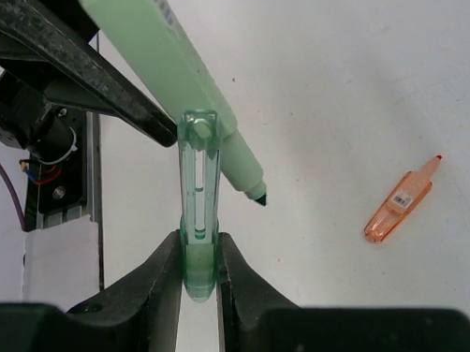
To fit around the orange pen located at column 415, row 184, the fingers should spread 3 cm.
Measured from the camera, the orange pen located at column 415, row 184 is 36 cm away.
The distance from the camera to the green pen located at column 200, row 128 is 9 cm.
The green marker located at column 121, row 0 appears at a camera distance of 8 cm.
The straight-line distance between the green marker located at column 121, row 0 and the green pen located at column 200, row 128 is 3 cm.
